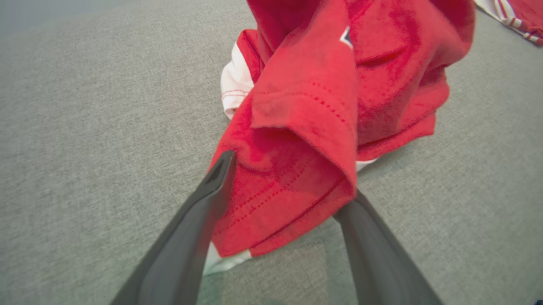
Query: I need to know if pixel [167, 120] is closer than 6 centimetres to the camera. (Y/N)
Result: N
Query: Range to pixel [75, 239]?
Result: 9 centimetres
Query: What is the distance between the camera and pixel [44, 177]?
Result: 10 centimetres
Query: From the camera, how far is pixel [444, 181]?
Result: 12 centimetres
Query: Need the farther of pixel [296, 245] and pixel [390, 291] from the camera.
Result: pixel [296, 245]
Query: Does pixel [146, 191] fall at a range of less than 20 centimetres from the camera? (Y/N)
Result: Y
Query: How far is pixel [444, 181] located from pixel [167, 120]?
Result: 17 centimetres
